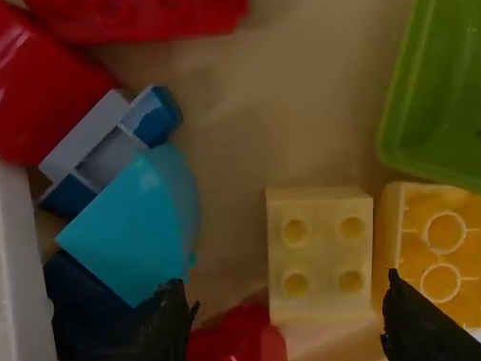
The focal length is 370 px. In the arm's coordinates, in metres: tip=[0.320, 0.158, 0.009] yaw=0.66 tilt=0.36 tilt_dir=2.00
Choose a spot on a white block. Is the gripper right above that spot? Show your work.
White block: at (4, 267)
Spot straight below the gripper: (278, 272)
Error right in the image ≈ -0.066 m
Error up in the image ≈ 0.011 m
Image right, in the arm's axes = (cos(yaw), sin(yaw)) = (cos(0.66), sin(0.66)) = (0.790, 0.613)
Image up, in the arm's axes = (-sin(yaw), cos(yaw)) = (-0.613, 0.790)
Move = error right · image right + error up · image up = -0.066 · (0.790, 0.613) + 0.011 · (-0.613, 0.790) = (-0.059, -0.032) m
Goal = tip + move = (0.320, 0.158) + (-0.059, -0.032) = (0.261, 0.126) m
Length of the move = √((-0.059)² + (-0.032)²) = 0.067 m
Lined up (within 0.02 m)? 0.067 ≥ 0.02, so no
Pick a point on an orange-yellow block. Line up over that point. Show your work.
Orange-yellow block: at (442, 253)
Spot straight below the gripper: (278, 272)
Error right in the image ≈ 0.051 m
Error up in the image ≈ 0.005 m
Image right, in the arm's axes = (cos(yaw), sin(yaw)) = (cos(0.66), sin(0.66)) = (0.790, 0.613)
Image up, in the arm's axes = (-sin(yaw), cos(yaw)) = (-0.613, 0.790)
Move = error right · image right + error up · image up = 0.051 · (0.790, 0.613) + 0.005 · (-0.613, 0.790) = (0.037, 0.035) m
Goal = tip + move = (0.320, 0.158) + (0.037, 0.035) = (0.357, 0.193) m
Length of the move = √(0.037² + 0.035²) = 0.051 m
Lined up already (within 0.02 m)? 0.051 ≥ 0.02, so no
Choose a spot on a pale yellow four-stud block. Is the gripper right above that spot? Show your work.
Pale yellow four-stud block: at (319, 253)
Spot straight below the gripper: (278, 272)
Error right in the image ≈ 0.013 m
Error up in the image ≈ 0.005 m
Image right, in the arm's axes = (cos(yaw), sin(yaw)) = (cos(0.66), sin(0.66)) = (0.790, 0.613)
Image up, in the arm's axes = (-sin(yaw), cos(yaw)) = (-0.613, 0.790)
Move = error right · image right + error up · image up = 0.013 · (0.790, 0.613) + 0.005 · (-0.613, 0.790) = (0.007, 0.012) m
Goal = tip + move = (0.320, 0.158) + (0.007, 0.012) = (0.327, 0.170) m
Length of the move = √(0.007² + 0.012²) = 0.014 m
Lined up (within 0.02 m)? 0.014 < 0.02, so yes
